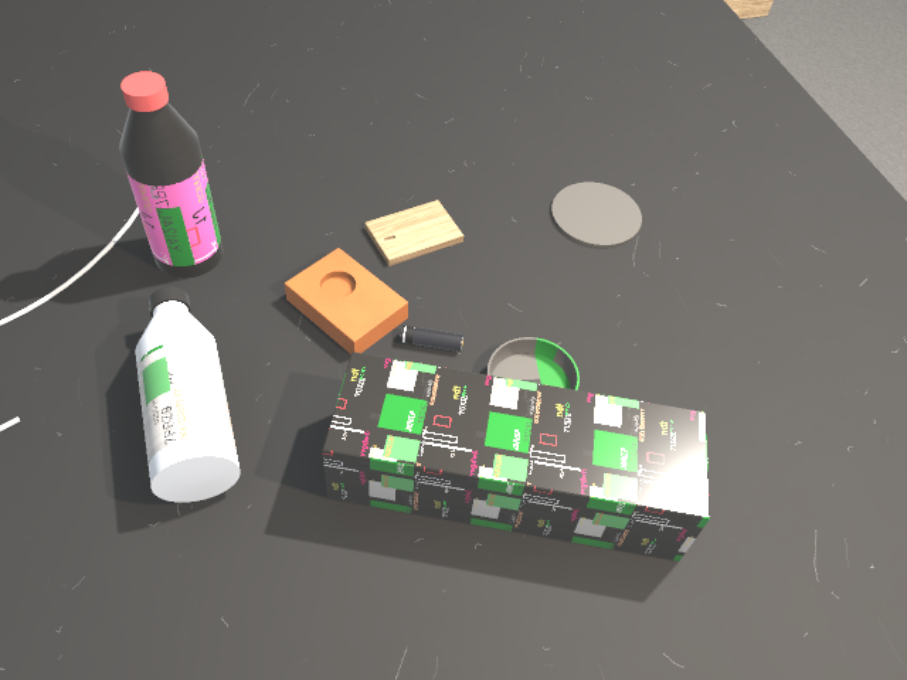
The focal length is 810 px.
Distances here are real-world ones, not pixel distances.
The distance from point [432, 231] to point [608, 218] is 17.0 cm.
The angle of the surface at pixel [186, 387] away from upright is 79 degrees.
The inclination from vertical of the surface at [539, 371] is 90 degrees.
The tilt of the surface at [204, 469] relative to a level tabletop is 90 degrees.
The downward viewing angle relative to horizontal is 52 degrees.
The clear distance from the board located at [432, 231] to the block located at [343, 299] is 3.0 cm.
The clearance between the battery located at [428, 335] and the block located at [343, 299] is 0.8 cm.
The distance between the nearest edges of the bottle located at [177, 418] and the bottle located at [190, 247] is 4.7 cm.
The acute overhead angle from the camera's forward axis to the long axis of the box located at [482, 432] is 86 degrees.
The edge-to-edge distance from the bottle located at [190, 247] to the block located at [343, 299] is 7.4 cm.
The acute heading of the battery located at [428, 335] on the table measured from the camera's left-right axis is 8 degrees.
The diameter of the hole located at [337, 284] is 3.0 cm.
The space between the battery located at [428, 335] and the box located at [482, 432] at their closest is 6.4 cm.
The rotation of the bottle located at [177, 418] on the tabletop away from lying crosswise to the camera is 72 degrees.
